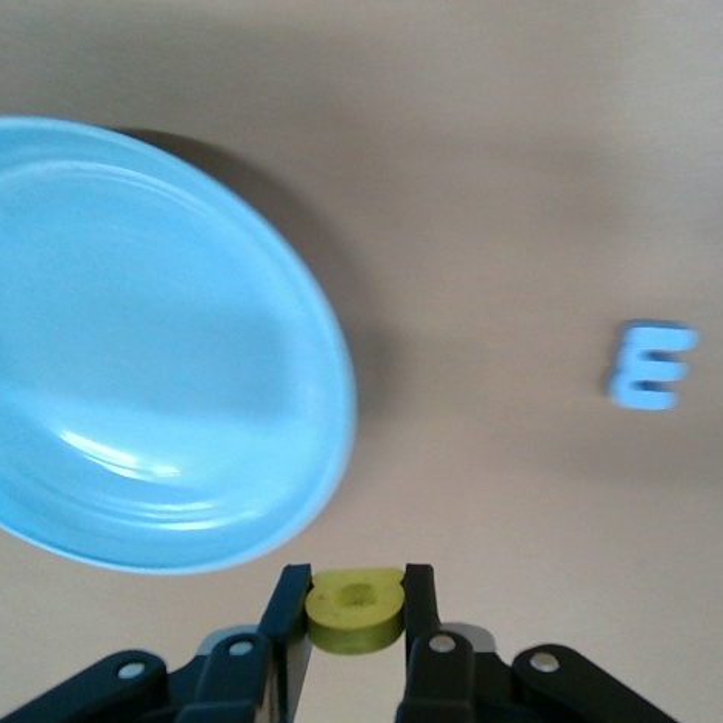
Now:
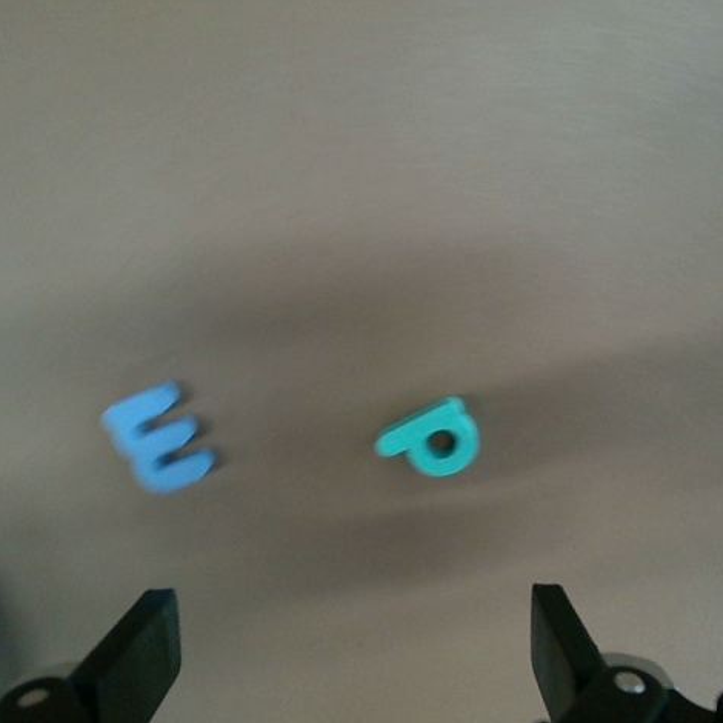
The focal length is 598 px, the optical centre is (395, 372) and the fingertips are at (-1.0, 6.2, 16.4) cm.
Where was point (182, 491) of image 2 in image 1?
[632, 412]
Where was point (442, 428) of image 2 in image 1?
out of view
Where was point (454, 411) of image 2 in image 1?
out of view
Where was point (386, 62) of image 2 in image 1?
out of view
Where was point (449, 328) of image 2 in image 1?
out of view
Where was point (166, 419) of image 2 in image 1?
[672, 357]
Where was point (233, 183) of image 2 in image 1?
out of view
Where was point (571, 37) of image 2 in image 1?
out of view
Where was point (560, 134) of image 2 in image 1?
out of view
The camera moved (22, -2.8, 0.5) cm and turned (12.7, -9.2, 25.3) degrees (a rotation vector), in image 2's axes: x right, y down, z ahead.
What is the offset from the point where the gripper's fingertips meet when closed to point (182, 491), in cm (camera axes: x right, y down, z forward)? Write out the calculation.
In image 1: (632, 412)
Lens distortion: small
With the camera's turn undone = (632, 412) rotated by (-12.7, 9.2, -25.3) degrees = (779, 413)
Shift in x = 779 − 182 = 597 px
Pixels from centre = 779 − 395 = 384 px
Depth = (focal length × move right − pixels from centre × move ahead) / shift = (598 × 22 − 384 × 0.5) / 597 = (13156 − 192) / 597 = 12964 / 597 = 21.7 cm
Right of the camera = (x − centre x) × depth / focal length = (182 − 395) × 21.7 / 598 = -7.7 cm
Down from the camera = (y − centre y) × depth / focal length = (491 − 372) × 21.7 / 598 = 4.3 cm
From the fingertips = (right, down, depth) − fingertips = (-7.7, 4.3, 21.7) − (-1.0, 6.2, 16.4) = (-6.7, -1.9, 5.3) cm
Between the fingers? no
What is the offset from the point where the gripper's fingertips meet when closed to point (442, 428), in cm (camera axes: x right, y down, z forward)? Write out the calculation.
In image 1: out of view, so can't triangulate
Depth by eye ≈ 20.3 cm
Right of the camera = (x − centre x) × depth / focal length = (442 − 395) × 20.3 / 598 = 1.6 cm
Down from the camera = (y − centre y) × depth / focal length = (428 − 372) × 20.3 / 598 = 1.9 cm
From the fingertips = (right, down, depth) − fingertips = (1.6, 1.9, 20.3) − (-1.0, 6.2, 16.4) = (2.6, -4.3, 3.9) cm
Between the fingers? no
